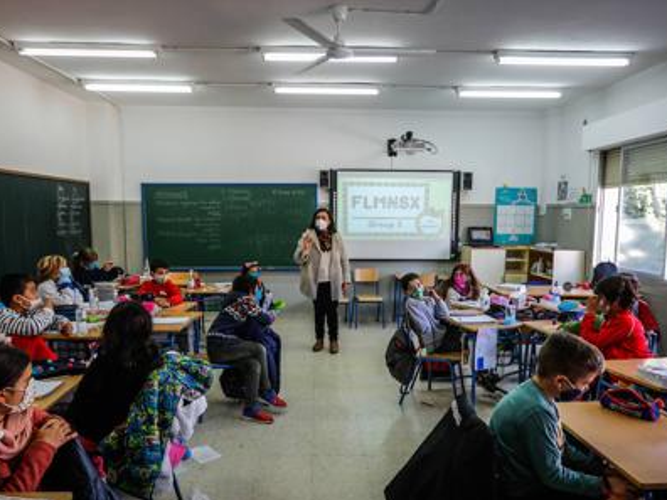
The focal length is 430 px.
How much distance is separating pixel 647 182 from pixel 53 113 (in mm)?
7657

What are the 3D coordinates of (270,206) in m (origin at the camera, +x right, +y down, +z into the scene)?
(-1.05, -0.73, 7.06)

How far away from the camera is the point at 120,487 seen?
2.03 m

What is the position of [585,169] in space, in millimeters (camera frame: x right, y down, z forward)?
(3648, -1180, 6274)

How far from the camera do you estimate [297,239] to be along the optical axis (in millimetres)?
7139

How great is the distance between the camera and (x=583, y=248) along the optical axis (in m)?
6.27

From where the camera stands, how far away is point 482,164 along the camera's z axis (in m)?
7.26

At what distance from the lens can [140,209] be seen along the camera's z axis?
6.94 metres

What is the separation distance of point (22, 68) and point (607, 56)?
659 cm

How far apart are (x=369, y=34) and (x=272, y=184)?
341 centimetres

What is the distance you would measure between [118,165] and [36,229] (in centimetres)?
200

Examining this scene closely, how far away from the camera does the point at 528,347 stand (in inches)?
168

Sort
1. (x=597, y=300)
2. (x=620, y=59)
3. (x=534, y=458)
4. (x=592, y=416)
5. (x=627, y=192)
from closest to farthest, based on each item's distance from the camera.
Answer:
(x=534, y=458) < (x=592, y=416) < (x=597, y=300) < (x=620, y=59) < (x=627, y=192)

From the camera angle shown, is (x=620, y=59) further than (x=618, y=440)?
Yes

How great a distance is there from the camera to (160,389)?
81.3 inches

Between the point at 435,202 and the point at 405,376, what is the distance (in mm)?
4121

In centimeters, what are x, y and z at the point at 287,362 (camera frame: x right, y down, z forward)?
(-53, 127, 490)

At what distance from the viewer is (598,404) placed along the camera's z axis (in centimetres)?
220

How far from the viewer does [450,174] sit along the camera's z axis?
7169 mm

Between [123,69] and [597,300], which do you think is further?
[123,69]

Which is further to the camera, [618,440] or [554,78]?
[554,78]

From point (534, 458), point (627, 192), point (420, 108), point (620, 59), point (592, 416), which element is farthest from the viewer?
point (420, 108)

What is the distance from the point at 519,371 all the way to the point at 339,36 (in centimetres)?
378
